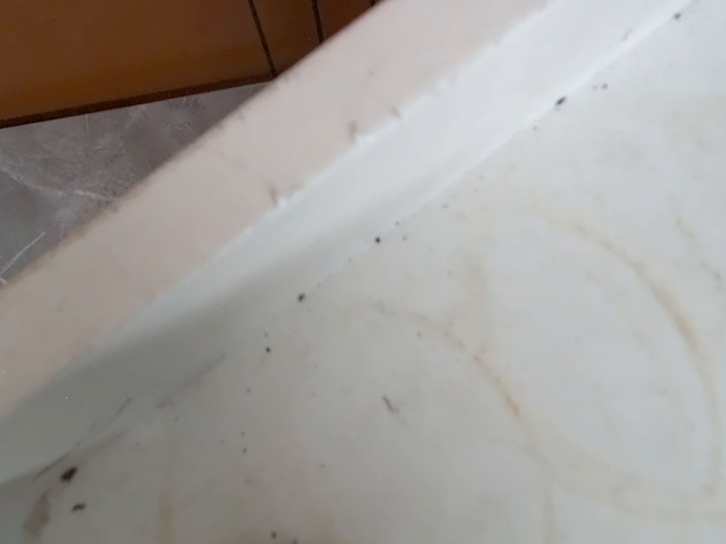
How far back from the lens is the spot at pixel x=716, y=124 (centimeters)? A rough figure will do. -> The camera is 11 centimeters from the spot at pixel x=716, y=124.
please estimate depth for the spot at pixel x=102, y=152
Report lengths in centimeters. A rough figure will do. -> I'd say 38 centimeters.
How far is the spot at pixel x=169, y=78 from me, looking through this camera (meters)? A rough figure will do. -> It's 0.39 meters away.
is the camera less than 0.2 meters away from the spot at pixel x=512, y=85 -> Yep.
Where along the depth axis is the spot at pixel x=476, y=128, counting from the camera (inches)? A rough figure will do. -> It's about 4 inches away.
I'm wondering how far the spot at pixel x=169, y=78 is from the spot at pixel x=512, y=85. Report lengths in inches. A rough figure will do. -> 14 inches or so.
